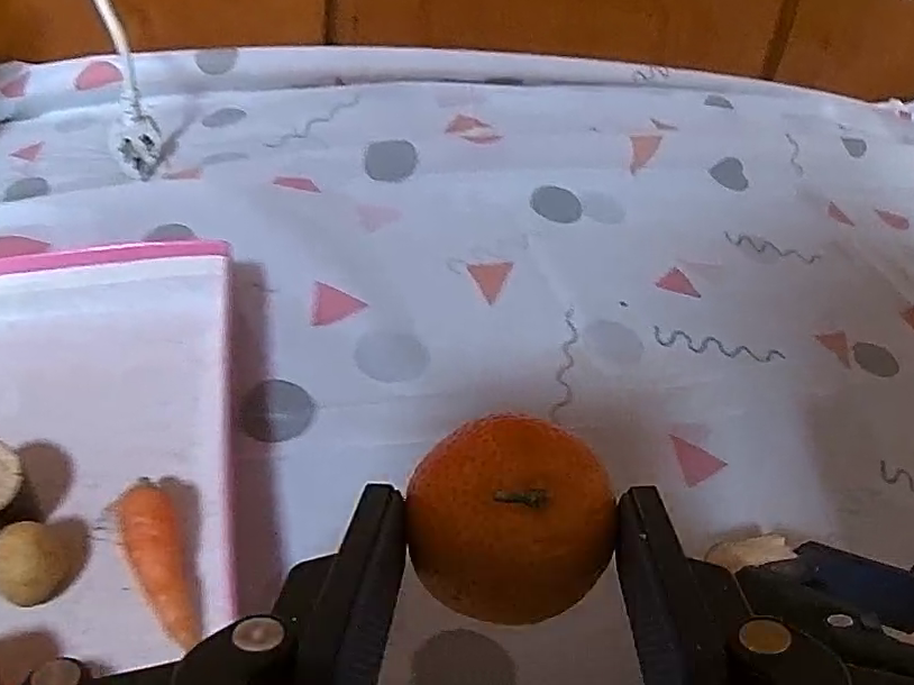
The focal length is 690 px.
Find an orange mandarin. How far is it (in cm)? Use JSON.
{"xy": [510, 517], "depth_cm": 10.7}
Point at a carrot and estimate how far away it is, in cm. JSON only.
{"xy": [161, 559], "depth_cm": 17.8}
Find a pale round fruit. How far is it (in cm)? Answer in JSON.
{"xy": [28, 559], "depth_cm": 16.1}
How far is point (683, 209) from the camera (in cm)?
43.0
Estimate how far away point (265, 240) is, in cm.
32.2
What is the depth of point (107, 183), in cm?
34.9
